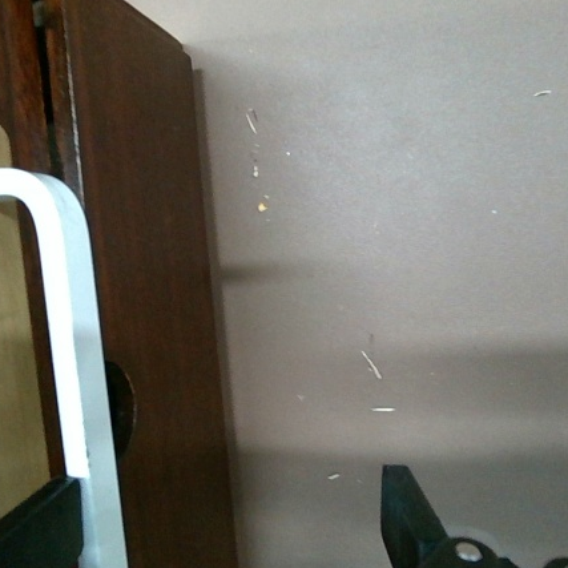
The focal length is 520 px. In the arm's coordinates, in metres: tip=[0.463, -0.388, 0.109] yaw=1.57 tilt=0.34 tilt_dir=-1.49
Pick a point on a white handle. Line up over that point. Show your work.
White handle: at (53, 206)
Going straight down, the gripper lands at: (317, 373)
Error right in the picture ≈ -0.034 m
Error up in the picture ≈ 0.086 m
Picture right, in the arm's axes = (cos(yaw), sin(yaw)) = (cos(1.57), sin(1.57)) = (0.001, 1.000)
Picture up, in the arm's axes = (-sin(yaw), cos(yaw)) = (-1.000, 0.001)
Move = error right × picture right + error up × picture up = -0.034 × (0.001, 1.000) + 0.086 × (-1.000, 0.001) = (-0.086, -0.034) m
Target = tip + move = (0.463, -0.388) + (-0.086, -0.034) = (0.377, -0.422) m
Distance to move = √((-0.086)² + (-0.034)²) = 0.092 m
Lined up already (within 0.02 m)? 0.092 ≥ 0.02, so no
